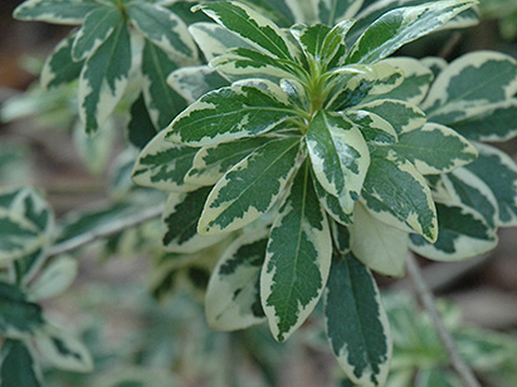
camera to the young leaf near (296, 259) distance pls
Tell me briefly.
It's about 24.0 cm away.

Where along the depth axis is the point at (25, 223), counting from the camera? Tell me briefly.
About 28.7 cm from the camera.

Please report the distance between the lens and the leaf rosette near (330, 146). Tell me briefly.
Its depth is about 22.8 cm.

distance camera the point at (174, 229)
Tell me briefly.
Estimated at 25.8 cm.

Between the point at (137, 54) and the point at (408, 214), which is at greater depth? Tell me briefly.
The more distant is the point at (137, 54).

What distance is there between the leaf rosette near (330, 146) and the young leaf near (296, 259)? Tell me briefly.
It's about 2.6 cm.

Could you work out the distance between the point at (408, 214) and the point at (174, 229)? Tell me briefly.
Looks like 5.5 cm.

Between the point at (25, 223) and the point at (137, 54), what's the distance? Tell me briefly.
They're about 4.8 cm apart.

